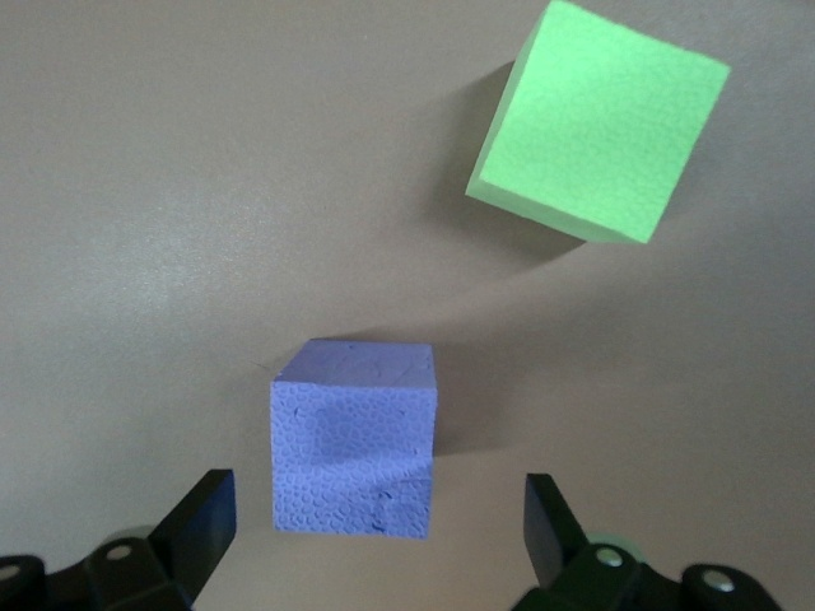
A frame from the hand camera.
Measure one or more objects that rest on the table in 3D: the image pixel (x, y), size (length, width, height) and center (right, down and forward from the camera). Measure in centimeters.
- blue foam cube: [353, 421], [6.1, 5.8, 6.2], [-1.9, 5.0, 20.8] cm

